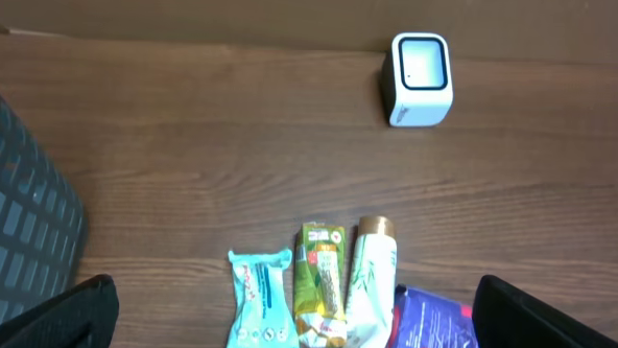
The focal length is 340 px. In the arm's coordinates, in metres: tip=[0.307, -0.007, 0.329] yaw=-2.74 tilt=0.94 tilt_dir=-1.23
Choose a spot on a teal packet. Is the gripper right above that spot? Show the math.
Teal packet: at (262, 319)
Going straight down, the gripper lands at: (262, 337)
Gap right in the picture ≈ -0.001 m
Gap up in the picture ≈ 0.018 m
Picture right, in the arm's axes = (cos(yaw), sin(yaw)) = (cos(-2.74), sin(-2.74)) = (-0.920, -0.391)
Picture up, in the arm's axes = (-sin(yaw), cos(yaw)) = (0.391, -0.920)
Move = gap right · picture right + gap up · picture up = -0.001 · (-0.920, -0.391) + 0.018 · (0.391, -0.920) = (0.008, -0.016) m
New position = tip + move = (0.307, -0.007) + (0.008, -0.016) = (0.315, -0.023) m
Distance to move = √(0.008² + (-0.016)²) = 0.018 m
Lined up (within 0.02 m)? 0.018 < 0.02, so yes
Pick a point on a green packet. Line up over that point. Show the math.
Green packet: at (318, 283)
Going straight down, the gripper lands at: (262, 337)
Gap right in the picture ≈ 0.061 m
Gap up in the picture ≈ 0.056 m
Picture right, in the arm's axes = (cos(yaw), sin(yaw)) = (cos(-2.74), sin(-2.74)) = (-0.920, -0.391)
Picture up, in the arm's axes = (-sin(yaw), cos(yaw)) = (0.391, -0.920)
Move = gap right · picture right + gap up · picture up = 0.061 · (-0.920, -0.391) + 0.056 · (0.391, -0.920) = (-0.034, -0.075) m
New position = tip + move = (0.307, -0.007) + (-0.034, -0.075) = (0.273, -0.082) m
Distance to move = √((-0.034)² + (-0.075)²) = 0.082 m
Already lined up (within 0.02 m)? 0.082 ≥ 0.02, so no
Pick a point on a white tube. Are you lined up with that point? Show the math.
White tube: at (369, 283)
Going straight down, the gripper lands at: (262, 337)
Gap right in the picture ≈ 0.118 m
Gap up in the picture ≈ 0.056 m
Picture right, in the arm's axes = (cos(yaw), sin(yaw)) = (cos(-2.74), sin(-2.74)) = (-0.920, -0.391)
Picture up, in the arm's axes = (-sin(yaw), cos(yaw)) = (0.391, -0.920)
Move = gap right · picture right + gap up · picture up = 0.118 · (-0.920, -0.391) + 0.056 · (0.391, -0.920) = (-0.087, -0.098) m
New position = tip + move = (0.307, -0.007) + (-0.087, -0.098) = (0.220, -0.105) m
Distance to move = √((-0.087)² + (-0.098)²) = 0.131 m
Lined up (within 0.02 m)? 0.131 ≥ 0.02, so no
